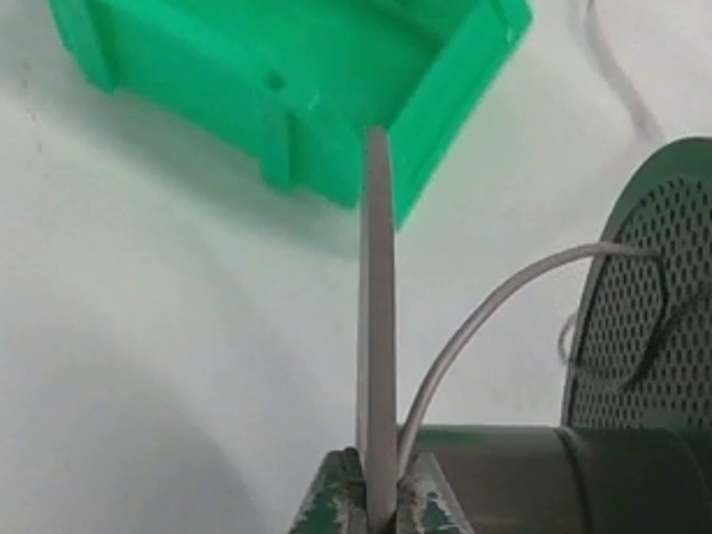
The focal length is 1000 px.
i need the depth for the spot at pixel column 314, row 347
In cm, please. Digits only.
39.8

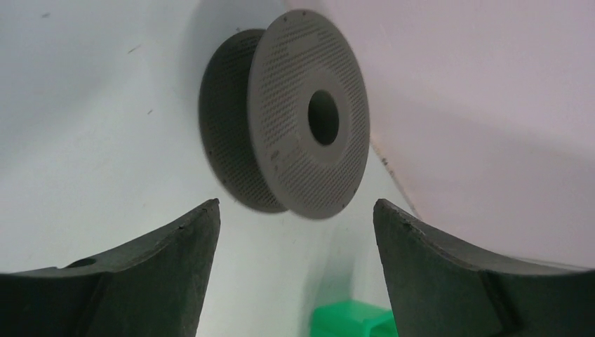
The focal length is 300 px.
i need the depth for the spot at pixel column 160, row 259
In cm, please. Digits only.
8.5

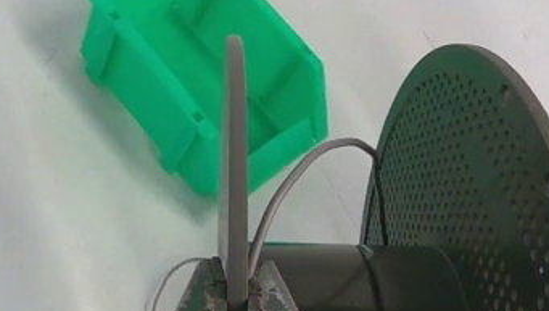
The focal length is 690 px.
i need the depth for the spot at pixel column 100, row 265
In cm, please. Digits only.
45.8

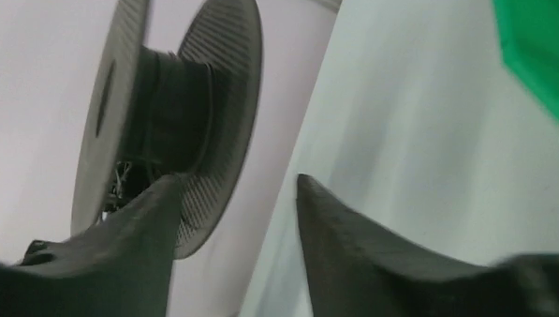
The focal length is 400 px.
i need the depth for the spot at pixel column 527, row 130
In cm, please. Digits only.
34.1

